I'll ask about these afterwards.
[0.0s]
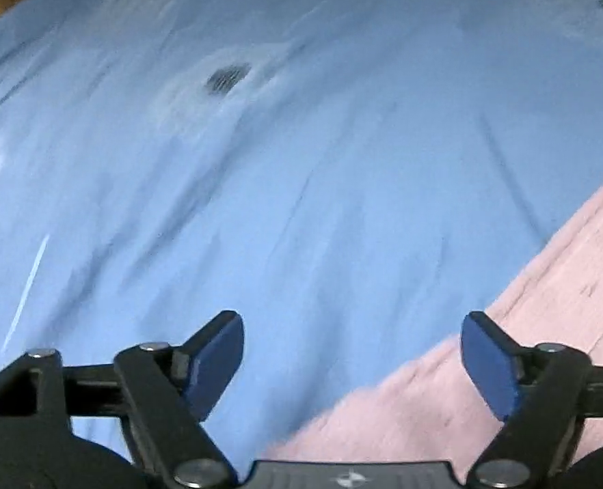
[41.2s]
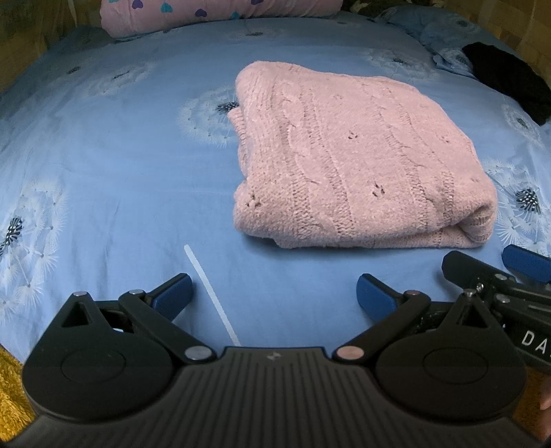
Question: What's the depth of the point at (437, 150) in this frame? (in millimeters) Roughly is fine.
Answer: The camera depth at the point at (437, 150) is 159mm.

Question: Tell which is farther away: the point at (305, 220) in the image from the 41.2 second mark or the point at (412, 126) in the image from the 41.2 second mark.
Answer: As for the point at (305, 220) in the image from the 41.2 second mark and the point at (412, 126) in the image from the 41.2 second mark, the farther away is the point at (412, 126) in the image from the 41.2 second mark.

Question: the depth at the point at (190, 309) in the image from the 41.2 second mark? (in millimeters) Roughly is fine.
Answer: Measured from the camera, the point at (190, 309) in the image from the 41.2 second mark is 148mm away.

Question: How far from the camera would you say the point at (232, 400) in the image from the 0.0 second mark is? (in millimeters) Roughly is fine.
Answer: The point at (232, 400) in the image from the 0.0 second mark lies at roughly 230mm from the camera.

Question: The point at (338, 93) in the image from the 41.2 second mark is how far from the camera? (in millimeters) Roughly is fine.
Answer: The distance from the camera to the point at (338, 93) in the image from the 41.2 second mark is 199mm.

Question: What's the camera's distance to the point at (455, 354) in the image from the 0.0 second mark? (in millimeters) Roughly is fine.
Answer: Along the camera's viewing axis, the point at (455, 354) in the image from the 0.0 second mark is 211mm out.

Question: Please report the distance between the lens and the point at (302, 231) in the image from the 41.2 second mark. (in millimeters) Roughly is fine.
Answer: Relative to the camera, the point at (302, 231) in the image from the 41.2 second mark sits at a depth of 145mm.

